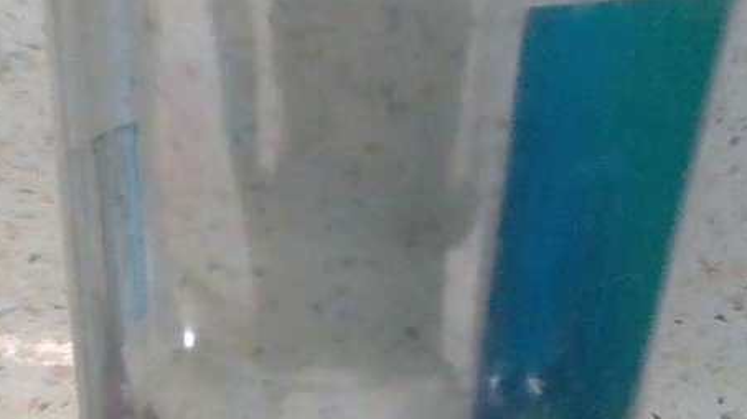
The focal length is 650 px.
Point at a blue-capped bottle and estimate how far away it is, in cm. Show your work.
Location: (385, 81)
Endpoints: (66, 234), (670, 234)
Apparent size = 670 - 66 = 604 px
Real size: about 10.6 cm
Depth = focal length * real size / apparent size = 650 * 10.6 / 604 = 11.4 cm
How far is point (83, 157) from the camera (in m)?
0.108
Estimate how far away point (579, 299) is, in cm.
11.9
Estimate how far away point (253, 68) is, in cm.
10.4
